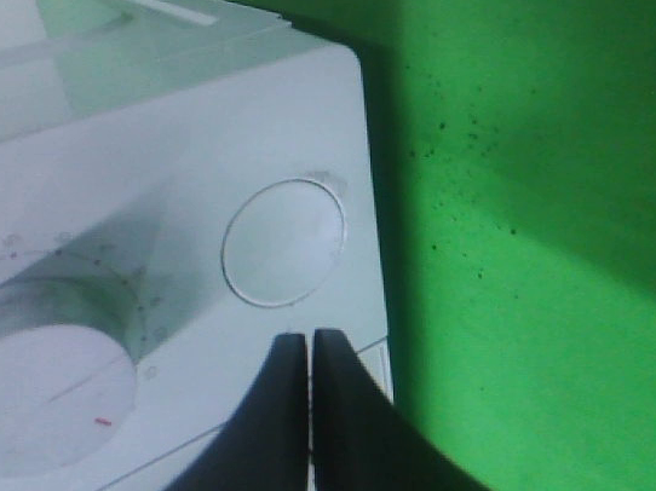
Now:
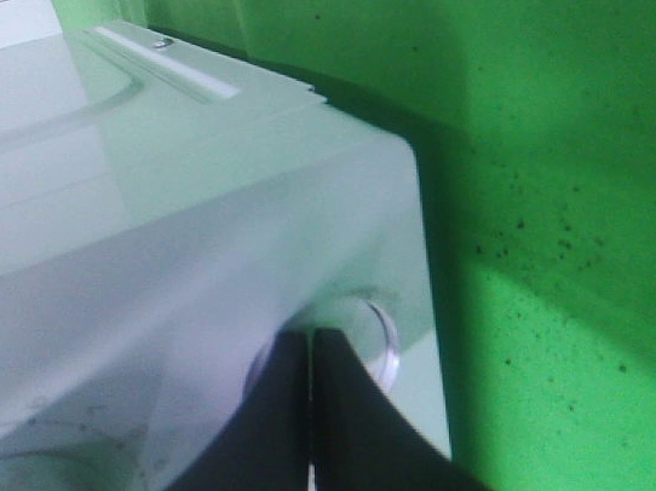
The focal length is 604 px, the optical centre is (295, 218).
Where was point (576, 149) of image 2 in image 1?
[478, 55]
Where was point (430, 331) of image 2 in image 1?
[370, 216]
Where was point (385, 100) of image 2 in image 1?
[340, 31]
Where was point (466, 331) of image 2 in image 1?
[400, 224]
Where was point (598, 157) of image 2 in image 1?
[493, 60]
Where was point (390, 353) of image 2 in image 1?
[341, 233]
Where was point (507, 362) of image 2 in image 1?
[434, 247]
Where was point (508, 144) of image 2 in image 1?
[432, 57]
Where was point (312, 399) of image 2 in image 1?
on the gripper
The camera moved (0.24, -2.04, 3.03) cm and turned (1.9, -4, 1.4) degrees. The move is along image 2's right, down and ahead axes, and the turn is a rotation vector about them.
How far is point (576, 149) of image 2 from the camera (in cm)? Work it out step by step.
Same point in image 1: (478, 55)
Lens distortion: small
Without the rotation = (478, 55) rotated by (-1.9, 4, -1.4) degrees = (519, 68)
Parallax in y = 68 − 149 = -81 px
Pixels from centre = 68 − 218 = -150 px
Depth = (focal length × move down − pixels from centre × move ahead) / parallax = (604 × (-2.04) − (-150) × 3.03) / (-81) = (-1232.16 − (-454.5)) / (-81) = -777.66 / (-81) = 9.6 cm
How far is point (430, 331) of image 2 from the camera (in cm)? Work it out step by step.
Same point in image 1: (370, 216)
Lens distortion: small
Without the rotation = (370, 216) rotated by (-1.9, 4, -1.4) degrees = (413, 234)
Parallax in y = 234 − 331 = -97 px
Pixels from centre = 234 − 218 = 16 px
Depth = (focal length × move down − pixels from centre × move ahead) / parallax = (604 × (-2.04) − 16 × 3.03) / (-97) = (-1232.16 − 48.48) / (-97) = -1280.64 / (-97) = 13.2 cm
